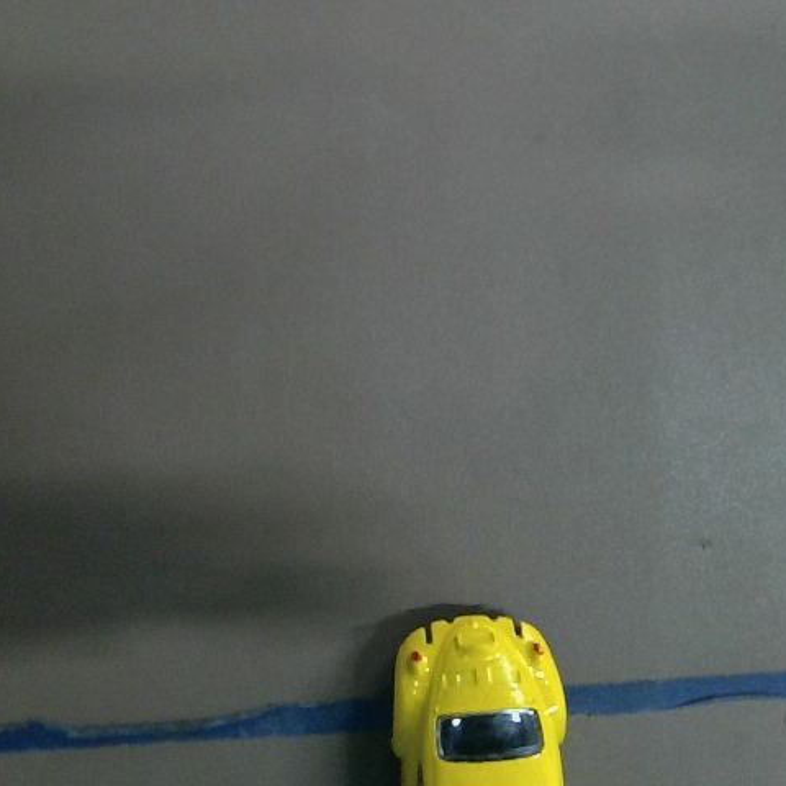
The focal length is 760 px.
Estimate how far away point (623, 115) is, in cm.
21.2
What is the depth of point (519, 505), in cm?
21.7
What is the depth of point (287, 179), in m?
0.204
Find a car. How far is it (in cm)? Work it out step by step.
Location: (477, 703)
Edges: (395, 700), (564, 700)
Apparent size = 564 - 395 = 169 px
True size: about 4.4 cm
Depth = focal length * true size / apparent size = 760 * 4.4 / 169 = 19.8 cm
